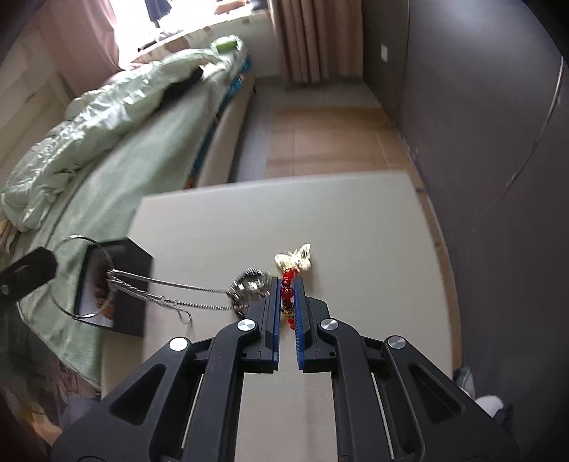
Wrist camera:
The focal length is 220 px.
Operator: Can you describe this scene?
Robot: A black two-fingered gripper reaches over a table with small trinkets and a box on it, in a room with a bed and a curtain.
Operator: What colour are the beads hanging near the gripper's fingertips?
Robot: The beads are red.
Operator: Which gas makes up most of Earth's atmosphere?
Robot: Nitrogen makes up most of Earth's atmosphere.
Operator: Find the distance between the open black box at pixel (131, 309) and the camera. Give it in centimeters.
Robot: 20.2
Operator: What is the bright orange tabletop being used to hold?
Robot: The tabletop is actually white or pale, not bright orange, and it holds a few small items and a box.
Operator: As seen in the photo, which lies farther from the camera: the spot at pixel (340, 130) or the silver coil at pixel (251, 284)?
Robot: spot at pixel (340, 130)
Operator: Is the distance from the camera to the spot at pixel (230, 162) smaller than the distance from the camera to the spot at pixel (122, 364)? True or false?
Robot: false
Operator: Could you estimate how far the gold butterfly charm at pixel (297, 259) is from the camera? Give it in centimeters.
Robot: 23.6
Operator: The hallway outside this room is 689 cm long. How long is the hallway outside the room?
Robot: The hallway is 689 cm long.
